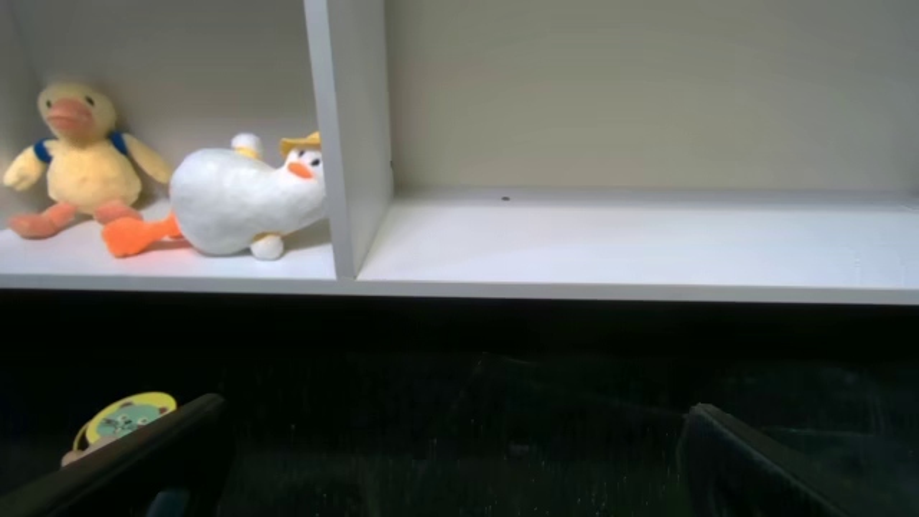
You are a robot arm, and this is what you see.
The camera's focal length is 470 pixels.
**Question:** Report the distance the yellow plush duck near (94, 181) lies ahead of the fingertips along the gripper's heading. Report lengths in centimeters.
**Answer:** roughly 28.8 cm

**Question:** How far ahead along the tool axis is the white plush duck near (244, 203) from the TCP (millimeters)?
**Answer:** roughly 221 mm

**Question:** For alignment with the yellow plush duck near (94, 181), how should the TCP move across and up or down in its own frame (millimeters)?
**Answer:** 302 mm left; 48 mm down

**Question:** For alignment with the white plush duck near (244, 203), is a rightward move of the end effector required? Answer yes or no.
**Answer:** no

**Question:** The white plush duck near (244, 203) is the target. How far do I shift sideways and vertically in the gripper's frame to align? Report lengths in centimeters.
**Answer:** 14.7 cm left; 4.0 cm down

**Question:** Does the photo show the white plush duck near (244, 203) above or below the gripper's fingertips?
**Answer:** above

